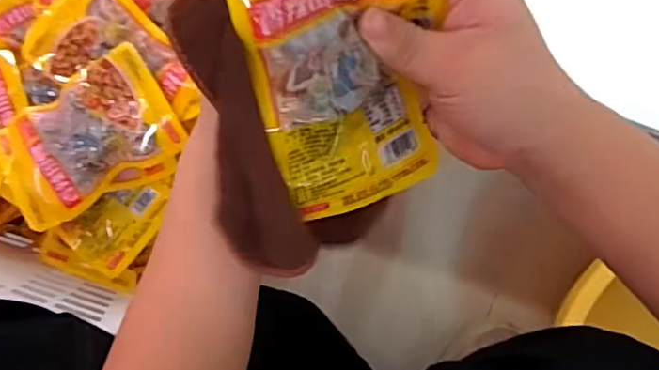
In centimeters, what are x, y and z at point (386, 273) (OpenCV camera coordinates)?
(6.1, 9.6, 65.4)

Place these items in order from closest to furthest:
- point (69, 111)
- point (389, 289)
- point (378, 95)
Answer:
point (378, 95)
point (69, 111)
point (389, 289)

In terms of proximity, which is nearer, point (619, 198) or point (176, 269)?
point (619, 198)

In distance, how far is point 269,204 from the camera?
0.274 m

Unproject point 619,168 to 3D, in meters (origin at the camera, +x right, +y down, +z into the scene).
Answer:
(0.129, -0.006, 0.284)

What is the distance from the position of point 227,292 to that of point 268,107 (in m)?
0.111

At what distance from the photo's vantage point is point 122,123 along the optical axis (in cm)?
43.8

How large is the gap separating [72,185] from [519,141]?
32.4 cm

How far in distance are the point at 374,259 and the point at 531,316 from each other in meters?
0.170

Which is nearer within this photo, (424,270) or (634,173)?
(634,173)

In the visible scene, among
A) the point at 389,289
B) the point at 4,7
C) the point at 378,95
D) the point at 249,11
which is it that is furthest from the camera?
the point at 389,289

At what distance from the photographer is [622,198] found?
286mm

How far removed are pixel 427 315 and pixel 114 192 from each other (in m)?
0.365

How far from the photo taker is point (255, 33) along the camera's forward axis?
0.244 meters

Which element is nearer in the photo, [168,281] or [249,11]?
[249,11]

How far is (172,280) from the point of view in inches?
12.56

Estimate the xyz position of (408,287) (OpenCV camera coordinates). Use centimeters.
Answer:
(8.5, 11.2, 66.1)

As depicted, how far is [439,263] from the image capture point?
0.657 m

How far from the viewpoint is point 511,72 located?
262mm

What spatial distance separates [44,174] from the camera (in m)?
0.447

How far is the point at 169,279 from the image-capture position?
0.319 metres

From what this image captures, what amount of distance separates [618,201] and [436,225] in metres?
0.360

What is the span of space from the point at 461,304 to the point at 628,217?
15.65 inches
